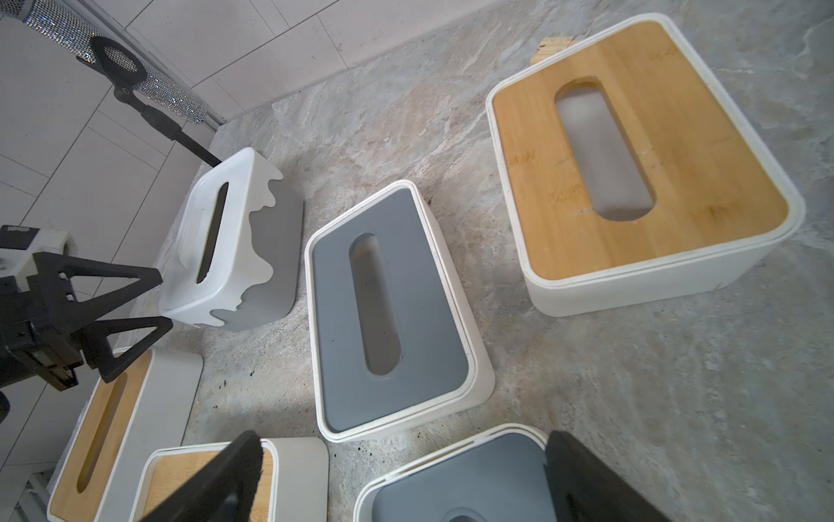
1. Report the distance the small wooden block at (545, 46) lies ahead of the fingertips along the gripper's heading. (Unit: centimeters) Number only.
32.8
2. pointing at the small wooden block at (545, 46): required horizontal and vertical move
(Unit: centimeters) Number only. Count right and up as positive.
+15.2, +15.5
